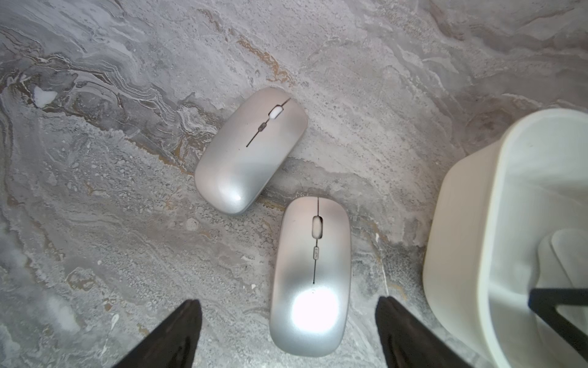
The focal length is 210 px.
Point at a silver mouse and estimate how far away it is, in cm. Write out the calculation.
Location: (311, 273)
Edge pixels: (274, 272), (350, 281)
Apparent span = √((350 − 274)² + (281 − 272)²) = 77 px
Actual span ≈ 5.5 cm
Depth = focal length × actual span / apparent span = 210 × 5.5 / 77 = 15.0 cm
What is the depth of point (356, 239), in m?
0.176
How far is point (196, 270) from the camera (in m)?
0.166
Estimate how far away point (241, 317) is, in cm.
16.1
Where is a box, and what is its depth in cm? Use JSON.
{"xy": [461, 254], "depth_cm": 12.0}
